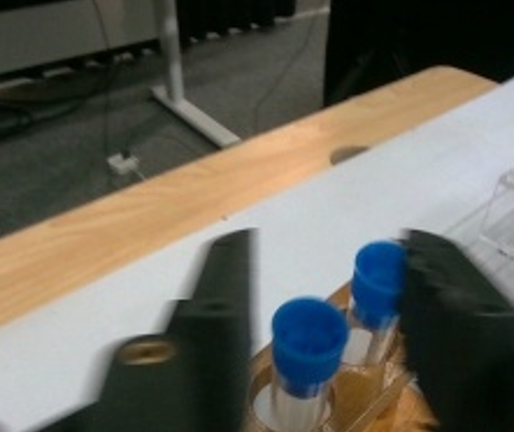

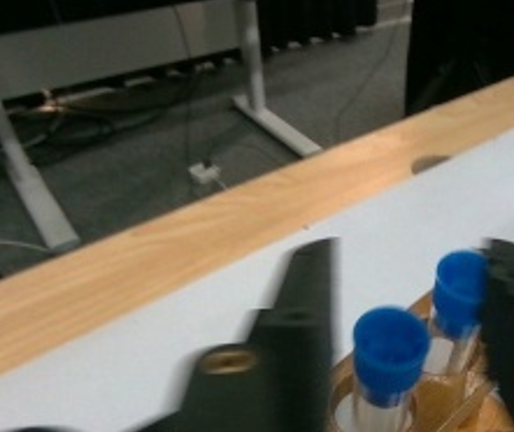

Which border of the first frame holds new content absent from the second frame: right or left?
Right.
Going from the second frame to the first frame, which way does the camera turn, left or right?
Right.
